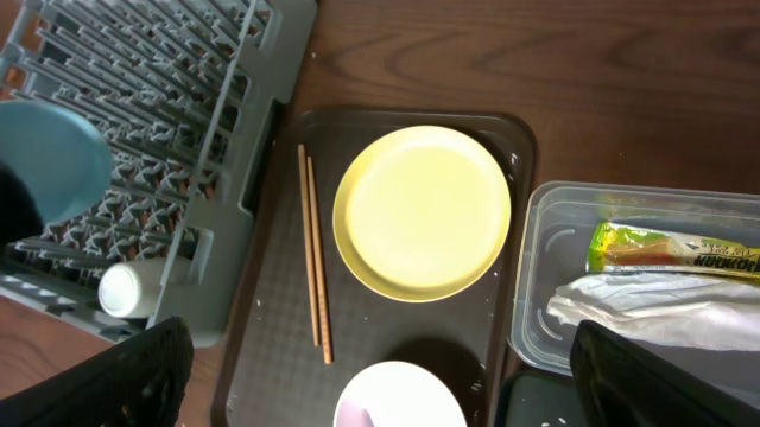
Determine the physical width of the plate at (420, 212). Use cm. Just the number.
18.7
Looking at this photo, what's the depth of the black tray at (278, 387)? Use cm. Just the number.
42.2
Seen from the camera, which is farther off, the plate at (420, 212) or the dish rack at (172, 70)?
dish rack
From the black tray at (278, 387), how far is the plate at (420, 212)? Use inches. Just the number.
9.7
